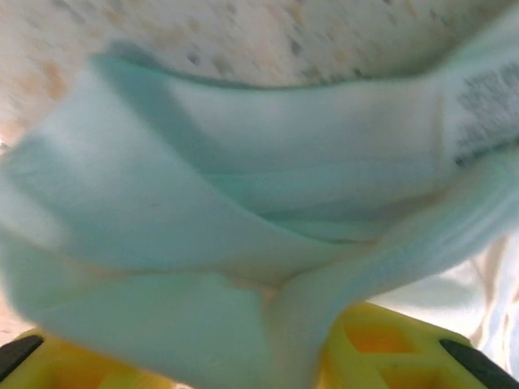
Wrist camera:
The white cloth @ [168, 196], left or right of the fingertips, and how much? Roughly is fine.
16 mm to the left or so.
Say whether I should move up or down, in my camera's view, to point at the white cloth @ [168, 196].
Up, toward the white cloth @ [168, 196].
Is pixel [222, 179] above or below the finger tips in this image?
In the image, pixel [222, 179] is above the finger tips.
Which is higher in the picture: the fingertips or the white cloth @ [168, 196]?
The white cloth @ [168, 196] is higher in the picture.
